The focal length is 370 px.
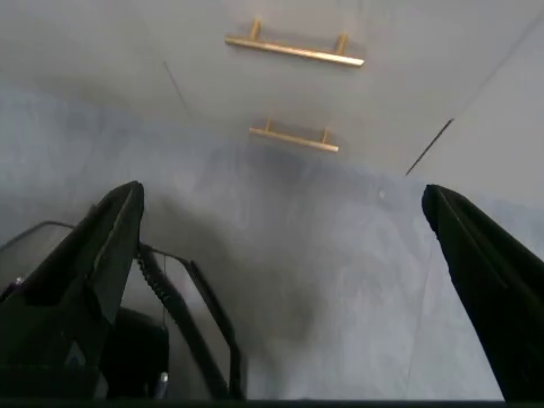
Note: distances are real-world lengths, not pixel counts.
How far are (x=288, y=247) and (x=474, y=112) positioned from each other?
15.70 inches

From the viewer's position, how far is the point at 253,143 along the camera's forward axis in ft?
2.596

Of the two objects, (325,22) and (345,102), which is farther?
(345,102)

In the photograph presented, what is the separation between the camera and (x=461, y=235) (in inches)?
4.08

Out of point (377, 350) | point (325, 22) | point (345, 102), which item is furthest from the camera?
point (377, 350)

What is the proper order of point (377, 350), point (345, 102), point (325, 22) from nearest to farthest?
point (325, 22), point (345, 102), point (377, 350)

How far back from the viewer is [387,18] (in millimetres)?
345

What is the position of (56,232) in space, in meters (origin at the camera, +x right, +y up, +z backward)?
(-0.325, -0.043, -0.545)

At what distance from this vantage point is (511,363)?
0.280ft

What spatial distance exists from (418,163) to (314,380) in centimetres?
41.5

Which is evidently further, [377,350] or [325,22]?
[377,350]

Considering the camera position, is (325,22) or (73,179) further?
(73,179)

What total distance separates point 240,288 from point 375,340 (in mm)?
264

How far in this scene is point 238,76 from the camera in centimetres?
50.5

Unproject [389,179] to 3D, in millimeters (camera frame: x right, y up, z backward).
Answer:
(235, 49, -752)

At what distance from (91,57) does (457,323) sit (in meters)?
0.757

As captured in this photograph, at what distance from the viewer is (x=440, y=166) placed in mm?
605

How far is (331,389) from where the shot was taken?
0.650 metres

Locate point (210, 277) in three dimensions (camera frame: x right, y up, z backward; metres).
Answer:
(-0.123, -0.145, -0.732)

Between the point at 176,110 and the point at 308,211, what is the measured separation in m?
0.318

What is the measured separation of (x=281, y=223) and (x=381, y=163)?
223 mm

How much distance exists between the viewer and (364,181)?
75.3cm

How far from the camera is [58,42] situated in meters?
0.548
